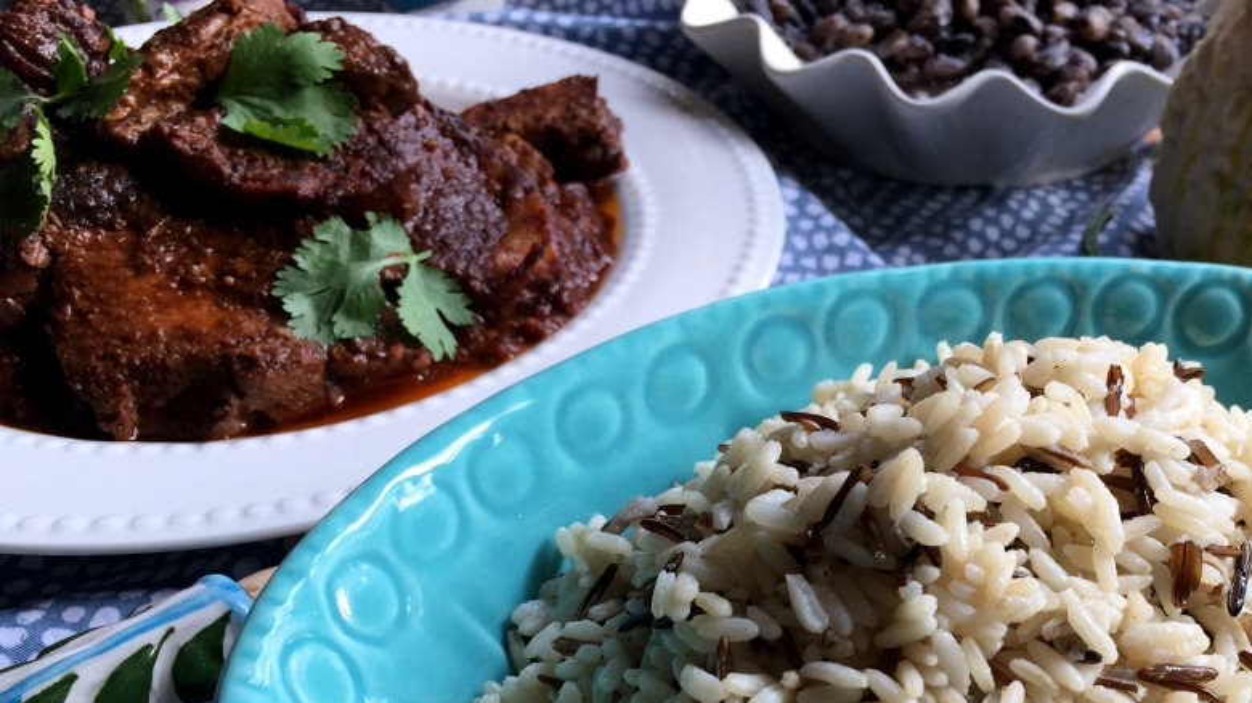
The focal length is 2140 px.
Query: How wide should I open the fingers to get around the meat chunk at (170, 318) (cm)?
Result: 5.9cm.
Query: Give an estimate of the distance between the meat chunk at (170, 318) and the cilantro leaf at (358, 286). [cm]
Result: 4.8cm.
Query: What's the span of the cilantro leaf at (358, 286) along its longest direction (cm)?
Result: 4.9cm.
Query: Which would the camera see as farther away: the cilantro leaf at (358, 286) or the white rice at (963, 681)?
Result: The cilantro leaf.
